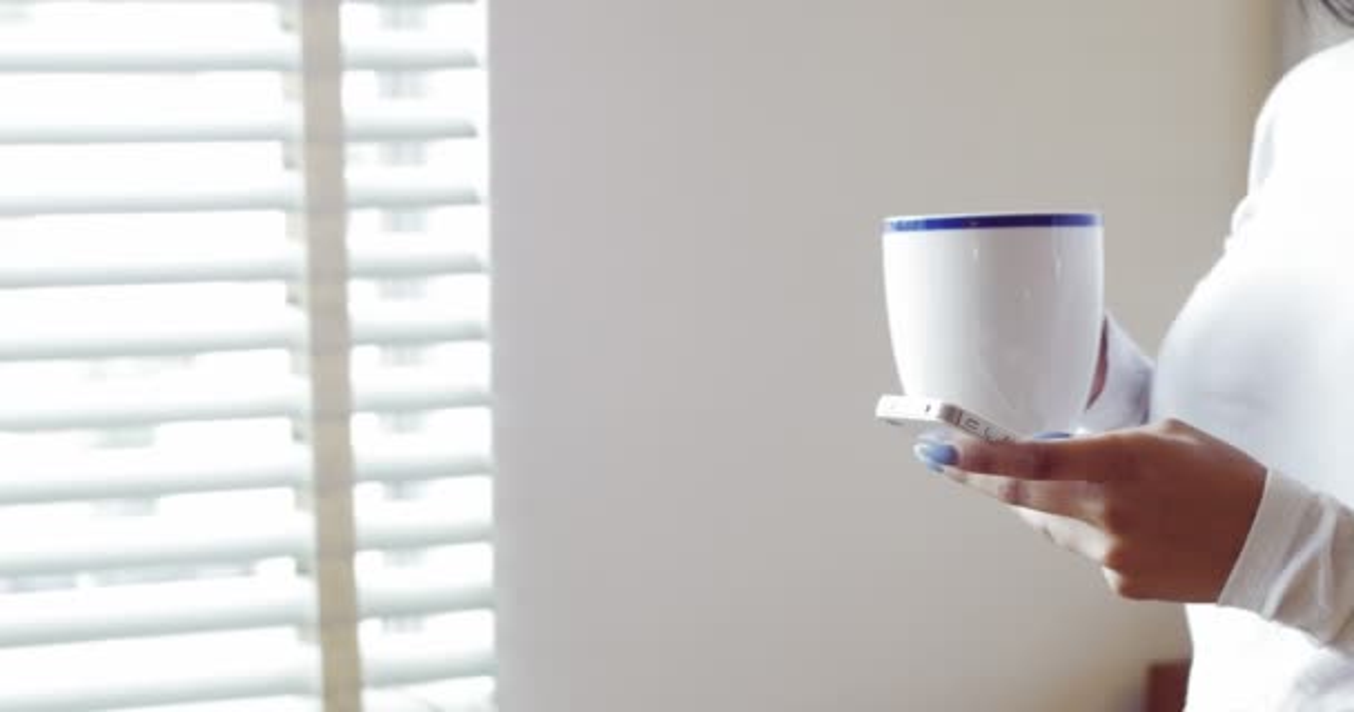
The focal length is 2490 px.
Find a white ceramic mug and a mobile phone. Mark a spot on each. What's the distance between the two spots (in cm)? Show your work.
White ceramic mug: at (998, 312), depth ≈ 105.8 cm
Mobile phone: at (938, 417), depth ≈ 102.5 cm
Offset in the image plane ≈ 5.2 cm
Depth offset = 105.8 - 102.5 = 3.3 cm
Distance = √(offset in the image plane² + depth offset²) = √(5.2² + 3.3²) = 6.2 cm
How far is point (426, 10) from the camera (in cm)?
150.0
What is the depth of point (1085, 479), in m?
1.053
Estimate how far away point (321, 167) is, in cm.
142.9
